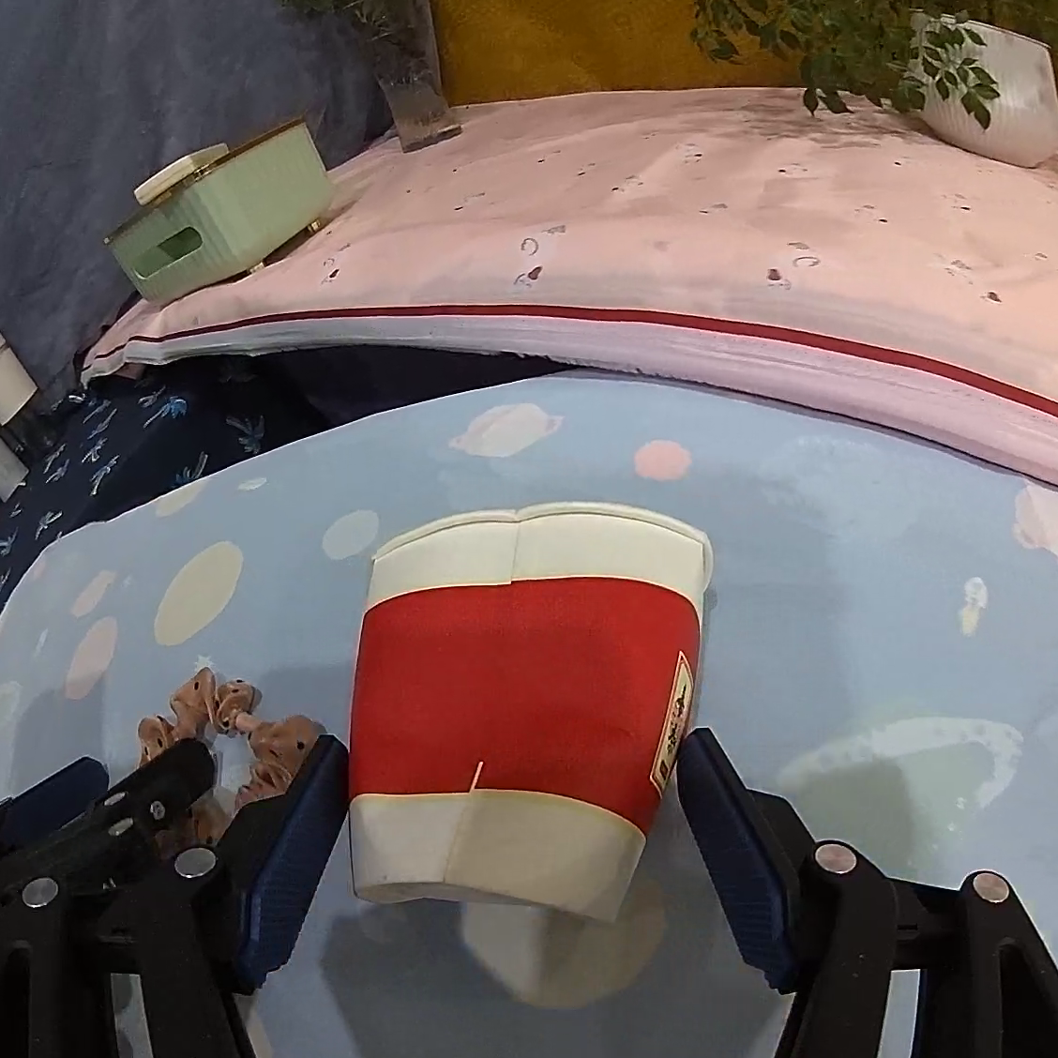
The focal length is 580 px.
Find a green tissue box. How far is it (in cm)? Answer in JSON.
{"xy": [221, 212], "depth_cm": 33.6}
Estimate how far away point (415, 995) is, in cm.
11.6
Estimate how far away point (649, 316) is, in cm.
19.6
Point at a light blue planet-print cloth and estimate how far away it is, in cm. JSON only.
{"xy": [887, 625], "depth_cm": 13.2}
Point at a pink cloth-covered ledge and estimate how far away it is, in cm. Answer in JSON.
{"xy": [700, 231], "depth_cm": 19.6}
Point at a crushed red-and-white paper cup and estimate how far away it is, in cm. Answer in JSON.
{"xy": [526, 690], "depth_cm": 10.4}
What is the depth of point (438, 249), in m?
0.259
